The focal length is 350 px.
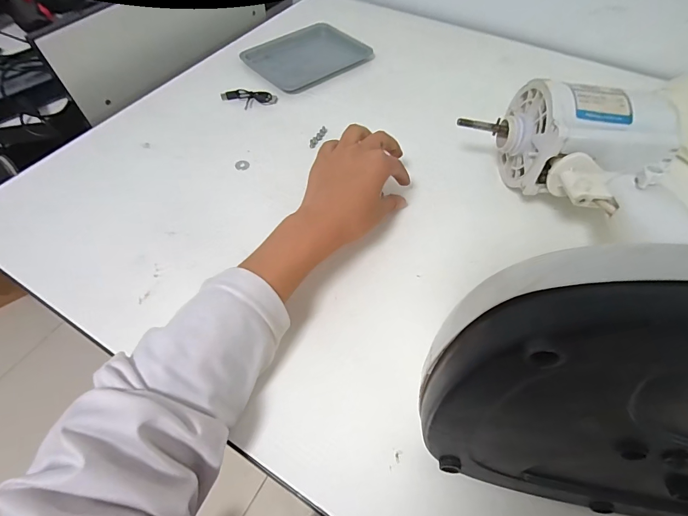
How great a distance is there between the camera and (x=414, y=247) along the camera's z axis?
1.139 feet

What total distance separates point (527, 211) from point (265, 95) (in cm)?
36.0

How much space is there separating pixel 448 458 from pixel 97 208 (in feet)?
1.263

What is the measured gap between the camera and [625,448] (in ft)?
0.531

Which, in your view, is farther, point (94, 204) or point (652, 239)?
point (94, 204)

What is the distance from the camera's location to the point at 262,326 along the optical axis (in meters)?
0.244

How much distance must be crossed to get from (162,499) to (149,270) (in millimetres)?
203

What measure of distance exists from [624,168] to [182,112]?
1.634ft

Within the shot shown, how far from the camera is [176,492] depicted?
0.189 meters

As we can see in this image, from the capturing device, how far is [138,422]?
0.182 m

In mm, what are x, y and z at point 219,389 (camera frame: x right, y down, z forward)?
(-78, 82, 221)

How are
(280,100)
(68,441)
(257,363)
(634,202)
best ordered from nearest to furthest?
1. (68,441)
2. (257,363)
3. (634,202)
4. (280,100)

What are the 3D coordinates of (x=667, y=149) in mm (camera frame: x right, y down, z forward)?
(286, -96, 311)

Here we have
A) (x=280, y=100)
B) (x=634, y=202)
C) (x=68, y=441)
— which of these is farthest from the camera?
(x=280, y=100)

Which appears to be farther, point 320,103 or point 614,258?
point 320,103

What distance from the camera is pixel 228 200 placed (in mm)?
383

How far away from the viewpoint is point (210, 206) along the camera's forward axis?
0.377 metres

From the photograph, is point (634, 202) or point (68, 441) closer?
point (68, 441)

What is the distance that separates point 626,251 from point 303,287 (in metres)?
0.232

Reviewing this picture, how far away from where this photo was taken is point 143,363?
0.209 meters

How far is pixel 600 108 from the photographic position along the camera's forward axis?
0.316 m

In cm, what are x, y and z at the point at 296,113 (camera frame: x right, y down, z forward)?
(-6.2, -18.9, 46.2)

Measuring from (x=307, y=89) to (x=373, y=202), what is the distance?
0.935 feet
